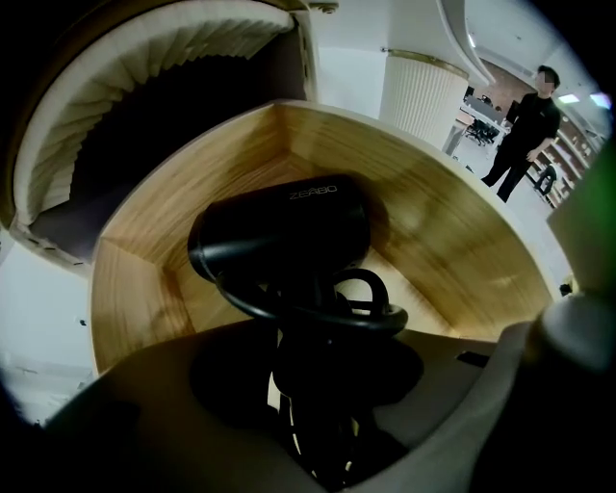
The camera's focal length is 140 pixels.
What is the direct line distance between the spot at pixel 225,150 and the spot at pixel 393,243 in centimetres? Roughly is fine. Return JSON.
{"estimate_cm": 16}

The hair dryer at pixel 279,227 closer than 5 cm to the lens? Return JSON.
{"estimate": false}

Would the spot at pixel 186,171 be farther from the viewpoint than the spot at pixel 277,171? Return JSON.
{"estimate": false}

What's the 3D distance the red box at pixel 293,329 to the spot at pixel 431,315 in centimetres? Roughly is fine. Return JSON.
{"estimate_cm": null}

